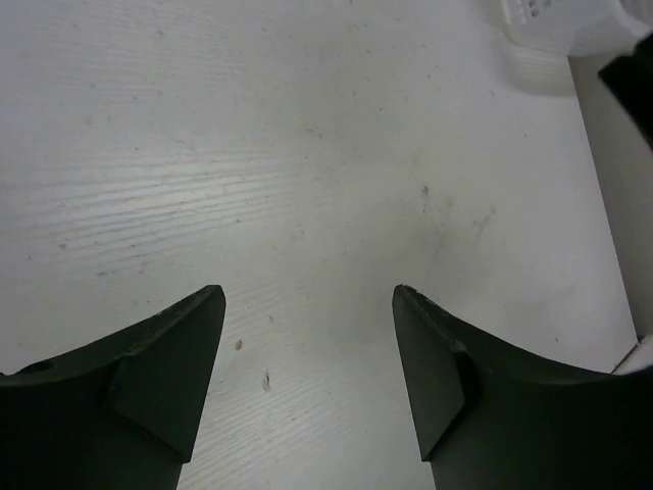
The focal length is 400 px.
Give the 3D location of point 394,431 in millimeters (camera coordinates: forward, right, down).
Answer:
(279, 53, 127)

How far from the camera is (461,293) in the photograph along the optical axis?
341 millimetres

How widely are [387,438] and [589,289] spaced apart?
0.373 m

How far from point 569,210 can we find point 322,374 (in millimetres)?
411

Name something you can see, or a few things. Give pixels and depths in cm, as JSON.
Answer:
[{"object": "basket", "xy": [551, 36], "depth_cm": 44.0}]

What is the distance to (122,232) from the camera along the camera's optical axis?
0.637ft

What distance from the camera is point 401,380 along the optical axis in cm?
28.8

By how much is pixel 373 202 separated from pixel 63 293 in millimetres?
202

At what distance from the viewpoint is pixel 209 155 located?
225mm

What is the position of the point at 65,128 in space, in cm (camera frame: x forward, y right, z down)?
(18.5, -11.9, -5.8)

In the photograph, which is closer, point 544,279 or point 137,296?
point 137,296

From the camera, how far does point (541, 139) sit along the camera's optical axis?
1.539 feet

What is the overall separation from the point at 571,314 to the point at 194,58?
47.0cm

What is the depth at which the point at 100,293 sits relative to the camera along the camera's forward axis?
18.5 centimetres

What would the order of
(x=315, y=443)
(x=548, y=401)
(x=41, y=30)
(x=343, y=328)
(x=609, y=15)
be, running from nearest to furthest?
(x=548, y=401)
(x=41, y=30)
(x=315, y=443)
(x=343, y=328)
(x=609, y=15)

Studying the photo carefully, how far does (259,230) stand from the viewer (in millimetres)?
238

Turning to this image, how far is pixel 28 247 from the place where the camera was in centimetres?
17.1

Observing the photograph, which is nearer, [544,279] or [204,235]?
[204,235]
